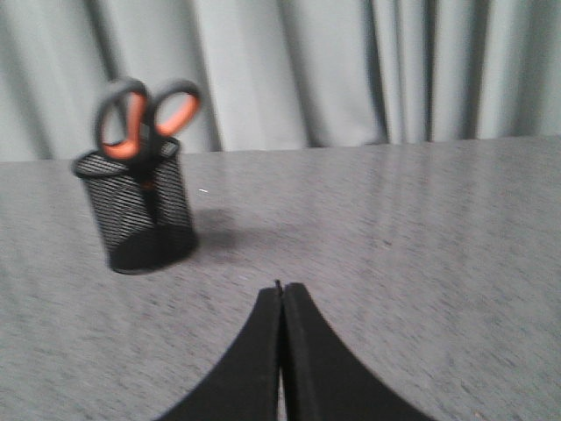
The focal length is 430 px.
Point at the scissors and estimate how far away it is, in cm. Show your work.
Position in the image: (141, 146)
Edges: (95, 119), (186, 124)
Size in the image = √((186 - 95)² + (124 - 119)²) = 91 px
True size ≈ 6.7 cm
Depth = focal length × true size / size in the image = 430 × 6.7 / 91 = 31.7 cm
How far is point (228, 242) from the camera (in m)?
0.401
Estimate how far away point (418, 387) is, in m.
0.235
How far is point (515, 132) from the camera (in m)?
0.577
